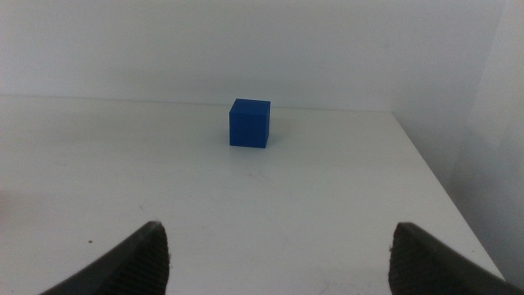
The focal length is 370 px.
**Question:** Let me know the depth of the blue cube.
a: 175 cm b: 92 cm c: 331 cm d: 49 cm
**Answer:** d

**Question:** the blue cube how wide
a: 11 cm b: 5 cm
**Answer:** b

